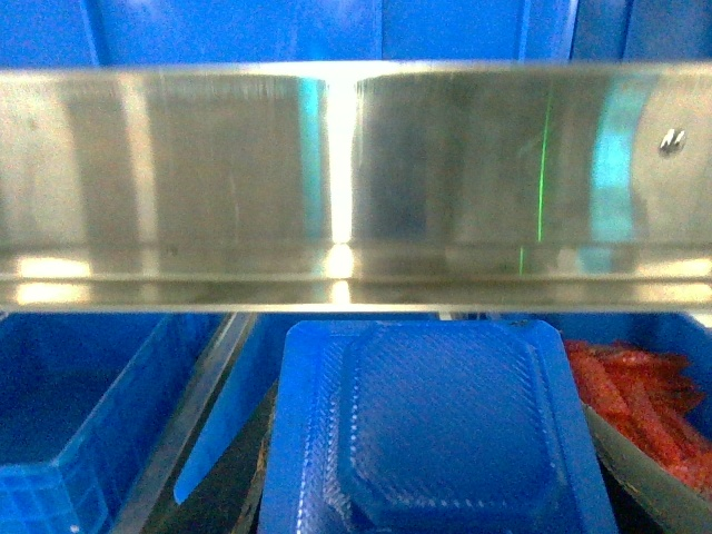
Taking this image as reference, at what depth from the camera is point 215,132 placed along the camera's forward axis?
18.5 cm

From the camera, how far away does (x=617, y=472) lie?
0.064m

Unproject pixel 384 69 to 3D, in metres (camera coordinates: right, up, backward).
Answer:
(0.006, 0.077, -0.164)

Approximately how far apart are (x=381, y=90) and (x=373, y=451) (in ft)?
0.473

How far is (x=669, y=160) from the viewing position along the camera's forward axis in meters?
0.183

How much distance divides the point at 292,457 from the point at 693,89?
0.195m

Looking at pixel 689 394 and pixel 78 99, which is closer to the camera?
pixel 78 99

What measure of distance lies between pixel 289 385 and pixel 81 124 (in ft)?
0.580

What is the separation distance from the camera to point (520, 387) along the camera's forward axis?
7.0cm

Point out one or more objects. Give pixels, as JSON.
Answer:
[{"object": "steel rail", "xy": [356, 188]}]

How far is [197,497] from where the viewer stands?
0.204 feet

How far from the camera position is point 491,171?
0.169m

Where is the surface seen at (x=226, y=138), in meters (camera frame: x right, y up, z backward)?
(-0.059, 0.059, -0.187)

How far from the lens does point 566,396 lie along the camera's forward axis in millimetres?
69

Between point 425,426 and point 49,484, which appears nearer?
point 425,426

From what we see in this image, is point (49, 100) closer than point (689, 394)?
Yes

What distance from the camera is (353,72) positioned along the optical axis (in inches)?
6.31
